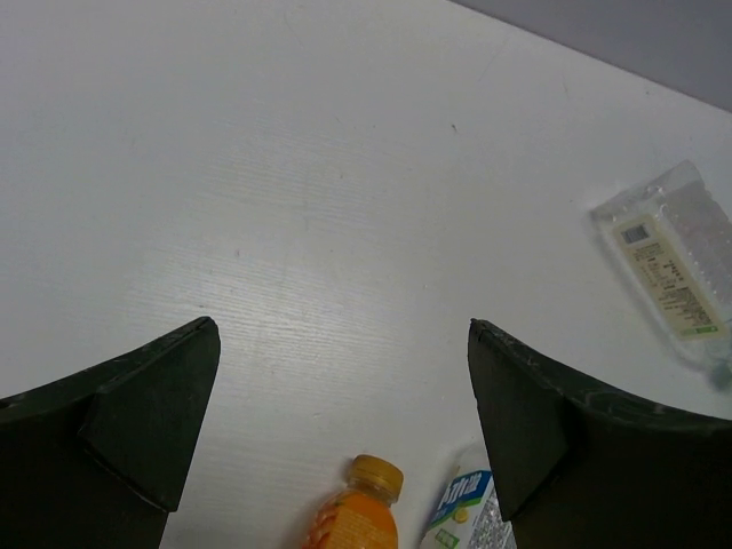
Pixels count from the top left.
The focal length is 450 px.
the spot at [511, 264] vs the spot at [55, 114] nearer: spot at [55, 114]
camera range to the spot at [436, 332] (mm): 398
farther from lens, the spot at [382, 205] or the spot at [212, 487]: spot at [382, 205]
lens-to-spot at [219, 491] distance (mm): 318
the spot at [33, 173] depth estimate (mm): 338
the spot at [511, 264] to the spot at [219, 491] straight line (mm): 324
